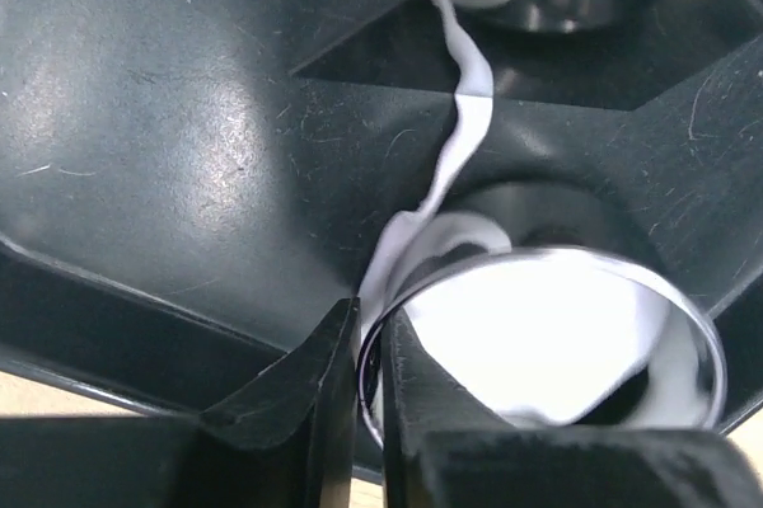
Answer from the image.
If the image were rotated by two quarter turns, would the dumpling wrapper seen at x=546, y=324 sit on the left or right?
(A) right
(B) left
B
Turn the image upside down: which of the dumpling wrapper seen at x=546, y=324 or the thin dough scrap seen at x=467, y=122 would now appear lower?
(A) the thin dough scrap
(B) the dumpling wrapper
A
